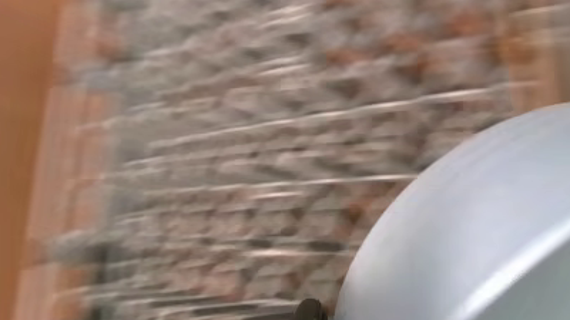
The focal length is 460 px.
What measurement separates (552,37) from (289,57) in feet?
0.73

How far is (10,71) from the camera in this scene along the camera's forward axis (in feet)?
2.11

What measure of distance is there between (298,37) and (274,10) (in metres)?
0.05

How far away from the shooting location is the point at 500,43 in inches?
11.61

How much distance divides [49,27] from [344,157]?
1.709 feet

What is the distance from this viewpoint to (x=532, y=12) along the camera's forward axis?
0.28m

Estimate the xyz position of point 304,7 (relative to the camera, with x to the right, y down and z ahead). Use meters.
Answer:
(0.019, -0.139, 0.423)

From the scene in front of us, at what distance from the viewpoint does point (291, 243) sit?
388 mm

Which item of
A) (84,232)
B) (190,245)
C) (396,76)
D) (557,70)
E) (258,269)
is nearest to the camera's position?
(557,70)

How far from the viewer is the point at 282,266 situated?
1.276ft

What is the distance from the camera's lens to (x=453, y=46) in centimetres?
31.8

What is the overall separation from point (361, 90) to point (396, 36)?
0.05 meters

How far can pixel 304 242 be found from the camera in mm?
379

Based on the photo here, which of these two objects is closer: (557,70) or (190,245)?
(557,70)

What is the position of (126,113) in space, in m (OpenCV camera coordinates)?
(-0.180, -0.054, 0.549)

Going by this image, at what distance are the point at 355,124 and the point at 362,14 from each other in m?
0.09

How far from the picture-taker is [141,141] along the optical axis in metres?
0.55

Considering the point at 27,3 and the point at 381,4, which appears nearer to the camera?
the point at 381,4

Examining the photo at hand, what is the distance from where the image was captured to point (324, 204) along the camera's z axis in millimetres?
374

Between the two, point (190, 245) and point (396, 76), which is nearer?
point (396, 76)

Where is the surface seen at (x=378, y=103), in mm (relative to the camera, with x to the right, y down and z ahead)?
(73, -44, 354)

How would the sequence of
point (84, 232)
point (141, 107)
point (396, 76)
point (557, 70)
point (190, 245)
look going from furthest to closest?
1. point (141, 107)
2. point (84, 232)
3. point (190, 245)
4. point (396, 76)
5. point (557, 70)

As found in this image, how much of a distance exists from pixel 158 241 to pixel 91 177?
10.5cm
